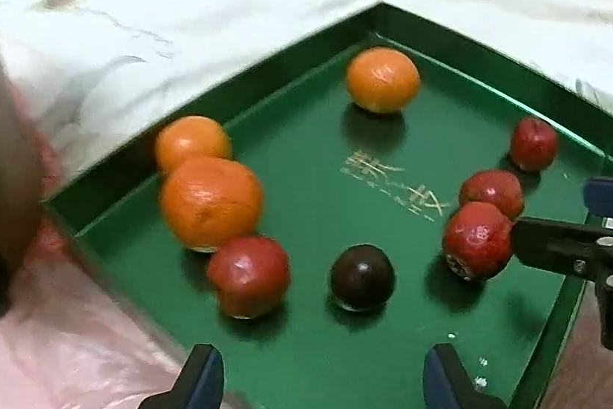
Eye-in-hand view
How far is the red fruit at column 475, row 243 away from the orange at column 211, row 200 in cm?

Best guess: 11.4 cm.

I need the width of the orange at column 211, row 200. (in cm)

Probably around 4.3 cm.

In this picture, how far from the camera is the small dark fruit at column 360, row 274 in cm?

That's 18.2 cm.

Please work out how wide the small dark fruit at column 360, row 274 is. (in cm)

Maybe 2.8 cm.

